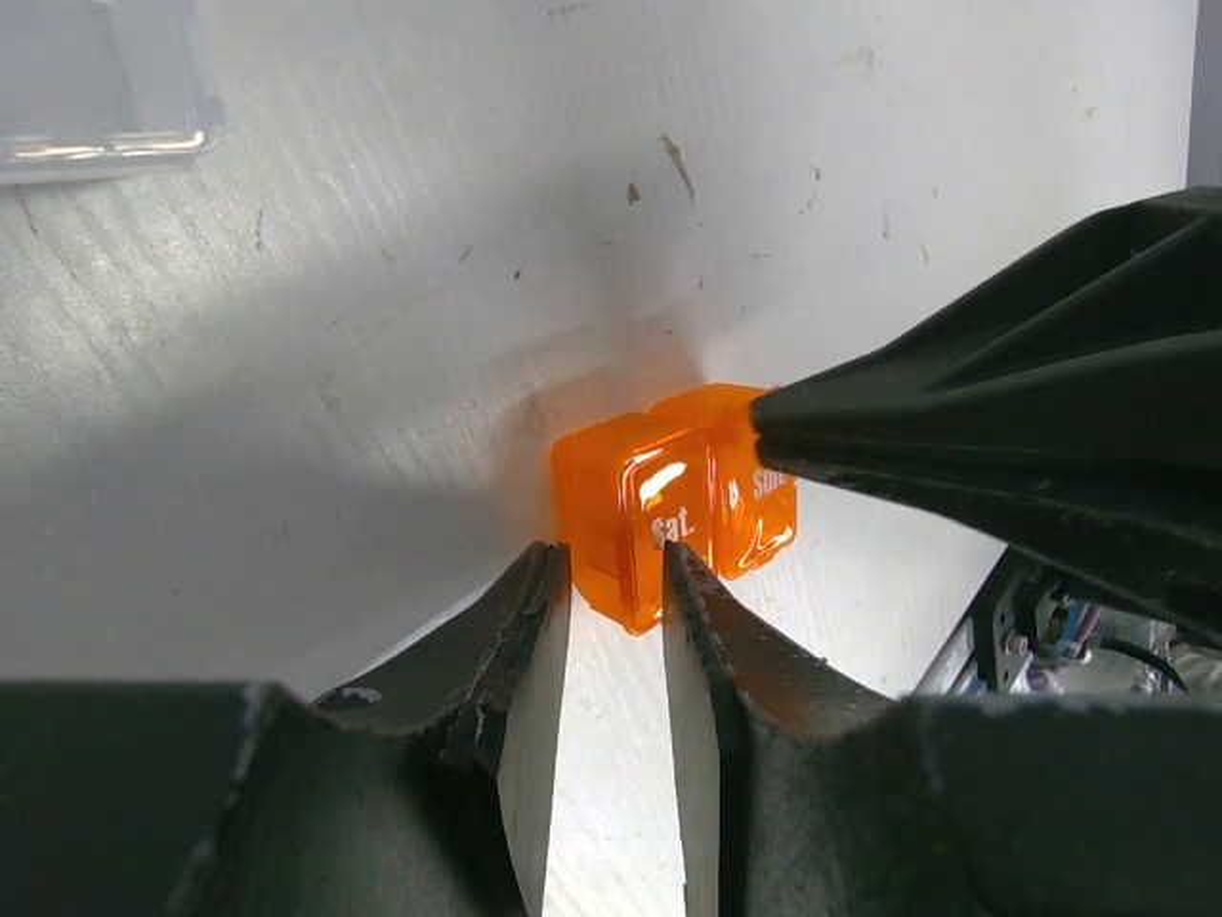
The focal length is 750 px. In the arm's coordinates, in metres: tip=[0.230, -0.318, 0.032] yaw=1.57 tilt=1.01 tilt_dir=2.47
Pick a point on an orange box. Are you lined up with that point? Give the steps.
Orange box: at (631, 476)
Going straight down, the gripper lands at: (612, 556)
Error right in the picture ≈ -0.003 m
Error up in the picture ≈ 0.018 m
Picture right, in the arm's axes = (cos(yaw), sin(yaw)) = (cos(1.57), sin(1.57)) = (0.001, 1.000)
Picture up, in the arm's axes = (-sin(yaw), cos(yaw)) = (-1.000, 0.001)
Move = error right * picture right + error up * picture up = -0.003 * (0.001, 1.000) + 0.018 * (-1.000, 0.001) = (-0.018, -0.003) m
Goal = tip + move = (0.230, -0.318) + (-0.018, -0.003) = (0.212, -0.321) m
Distance to move = sqrt((-0.018)^2 + (-0.003)^2) = 0.018 m
Lined up (within 0.02 m)? 0.018 < 0.02, so yes
